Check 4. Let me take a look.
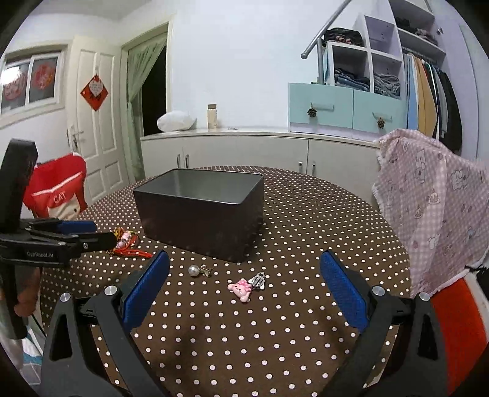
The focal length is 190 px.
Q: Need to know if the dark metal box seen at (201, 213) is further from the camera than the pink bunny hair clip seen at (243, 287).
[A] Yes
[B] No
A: [A]
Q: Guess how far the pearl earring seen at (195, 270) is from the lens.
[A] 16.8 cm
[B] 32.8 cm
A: [A]
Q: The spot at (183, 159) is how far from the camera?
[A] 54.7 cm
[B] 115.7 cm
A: [B]
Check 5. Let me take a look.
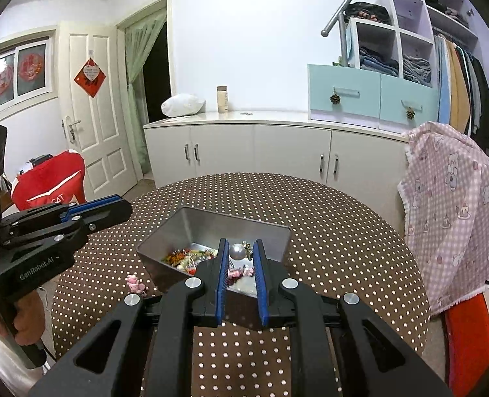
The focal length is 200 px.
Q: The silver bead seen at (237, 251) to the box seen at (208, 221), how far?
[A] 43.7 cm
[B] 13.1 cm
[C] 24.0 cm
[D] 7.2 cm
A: [B]
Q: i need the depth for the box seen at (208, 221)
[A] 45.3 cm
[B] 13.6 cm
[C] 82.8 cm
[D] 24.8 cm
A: [D]
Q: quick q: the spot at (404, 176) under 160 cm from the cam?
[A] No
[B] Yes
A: [B]
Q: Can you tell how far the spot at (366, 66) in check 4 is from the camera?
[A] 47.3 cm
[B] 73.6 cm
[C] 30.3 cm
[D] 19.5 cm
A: [B]
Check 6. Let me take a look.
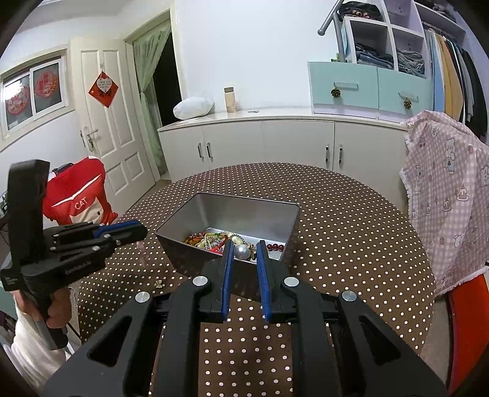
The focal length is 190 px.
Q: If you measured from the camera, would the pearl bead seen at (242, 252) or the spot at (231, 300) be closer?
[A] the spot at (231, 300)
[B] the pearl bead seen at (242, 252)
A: [A]
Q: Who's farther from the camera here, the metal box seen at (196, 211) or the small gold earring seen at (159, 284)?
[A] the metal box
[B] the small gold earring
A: [A]
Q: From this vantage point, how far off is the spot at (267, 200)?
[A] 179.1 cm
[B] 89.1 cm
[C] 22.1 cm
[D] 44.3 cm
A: [C]
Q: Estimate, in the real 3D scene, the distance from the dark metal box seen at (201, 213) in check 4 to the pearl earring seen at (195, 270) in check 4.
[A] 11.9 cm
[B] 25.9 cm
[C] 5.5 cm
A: [C]
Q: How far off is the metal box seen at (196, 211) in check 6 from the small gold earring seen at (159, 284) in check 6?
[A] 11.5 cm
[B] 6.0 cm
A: [A]
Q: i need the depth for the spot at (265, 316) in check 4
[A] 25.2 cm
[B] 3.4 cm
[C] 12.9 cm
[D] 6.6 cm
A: [C]
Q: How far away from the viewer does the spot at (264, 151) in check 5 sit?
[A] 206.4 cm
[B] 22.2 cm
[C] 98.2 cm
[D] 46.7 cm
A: [C]
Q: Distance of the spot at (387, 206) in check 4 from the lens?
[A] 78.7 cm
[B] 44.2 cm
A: [A]
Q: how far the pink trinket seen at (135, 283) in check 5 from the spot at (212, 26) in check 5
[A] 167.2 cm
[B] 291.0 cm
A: [A]
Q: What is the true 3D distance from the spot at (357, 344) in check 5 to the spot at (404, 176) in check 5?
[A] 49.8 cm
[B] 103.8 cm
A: [B]
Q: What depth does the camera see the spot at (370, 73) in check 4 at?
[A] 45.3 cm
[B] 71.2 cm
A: [B]
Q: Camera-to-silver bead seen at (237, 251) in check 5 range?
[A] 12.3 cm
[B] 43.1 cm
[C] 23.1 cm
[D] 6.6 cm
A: [A]
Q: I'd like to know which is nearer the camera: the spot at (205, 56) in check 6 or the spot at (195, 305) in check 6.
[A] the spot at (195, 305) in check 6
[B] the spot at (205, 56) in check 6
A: [A]
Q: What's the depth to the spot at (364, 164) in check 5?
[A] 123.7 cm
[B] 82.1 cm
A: [B]
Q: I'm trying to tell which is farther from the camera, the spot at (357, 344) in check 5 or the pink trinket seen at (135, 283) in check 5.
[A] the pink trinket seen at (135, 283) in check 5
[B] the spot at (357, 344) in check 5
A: [A]
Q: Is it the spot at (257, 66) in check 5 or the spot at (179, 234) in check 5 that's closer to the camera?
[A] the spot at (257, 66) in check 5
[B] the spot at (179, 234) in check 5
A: [B]
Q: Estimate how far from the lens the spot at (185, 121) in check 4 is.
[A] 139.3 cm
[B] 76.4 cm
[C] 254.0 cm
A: [A]
